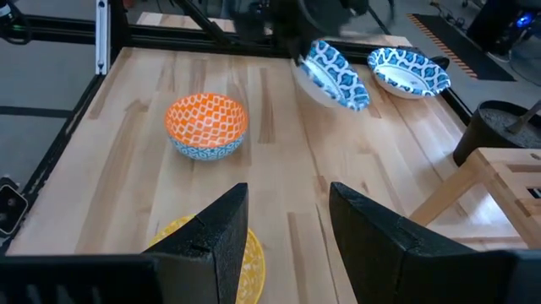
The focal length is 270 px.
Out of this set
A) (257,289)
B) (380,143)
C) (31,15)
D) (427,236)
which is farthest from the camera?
(31,15)

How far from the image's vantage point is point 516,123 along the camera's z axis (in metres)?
0.428

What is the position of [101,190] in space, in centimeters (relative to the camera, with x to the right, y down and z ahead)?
(-22.5, 5.1, 36.4)

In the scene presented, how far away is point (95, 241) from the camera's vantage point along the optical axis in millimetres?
319

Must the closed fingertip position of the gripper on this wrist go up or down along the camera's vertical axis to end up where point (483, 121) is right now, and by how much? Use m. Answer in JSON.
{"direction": "up", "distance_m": 0.067}

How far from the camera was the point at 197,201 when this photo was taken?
14.65 inches

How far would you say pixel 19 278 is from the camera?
0.034 meters

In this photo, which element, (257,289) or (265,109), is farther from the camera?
(265,109)

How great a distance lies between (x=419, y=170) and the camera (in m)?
0.462

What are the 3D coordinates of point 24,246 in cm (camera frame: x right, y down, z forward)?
(-27.6, 10.6, 30.5)

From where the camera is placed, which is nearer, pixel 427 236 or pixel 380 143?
pixel 427 236

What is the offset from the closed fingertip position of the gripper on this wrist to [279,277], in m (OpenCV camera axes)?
(0.002, 0.128, 0.211)

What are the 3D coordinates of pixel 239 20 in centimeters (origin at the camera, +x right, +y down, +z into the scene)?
(-3.7, -16.8, 34.8)

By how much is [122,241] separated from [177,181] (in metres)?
0.104

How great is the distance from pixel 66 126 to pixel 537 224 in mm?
581

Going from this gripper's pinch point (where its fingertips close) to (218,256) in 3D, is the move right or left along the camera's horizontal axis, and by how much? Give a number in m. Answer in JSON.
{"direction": "left", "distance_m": 0.022}

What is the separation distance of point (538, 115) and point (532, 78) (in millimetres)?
3173

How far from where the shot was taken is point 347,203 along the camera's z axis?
3.34 inches

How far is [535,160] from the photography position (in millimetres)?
254

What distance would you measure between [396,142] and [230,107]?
12.10 inches

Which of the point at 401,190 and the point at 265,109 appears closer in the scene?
the point at 401,190

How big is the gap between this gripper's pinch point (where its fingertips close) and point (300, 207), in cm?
28.5

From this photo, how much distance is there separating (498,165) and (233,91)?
433 millimetres

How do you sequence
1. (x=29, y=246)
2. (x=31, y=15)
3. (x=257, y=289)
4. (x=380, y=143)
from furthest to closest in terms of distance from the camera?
(x=31, y=15) → (x=380, y=143) → (x=29, y=246) → (x=257, y=289)

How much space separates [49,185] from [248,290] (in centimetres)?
29.6

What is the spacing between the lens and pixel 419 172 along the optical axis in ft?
1.505

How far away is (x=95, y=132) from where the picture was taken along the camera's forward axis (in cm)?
43.2
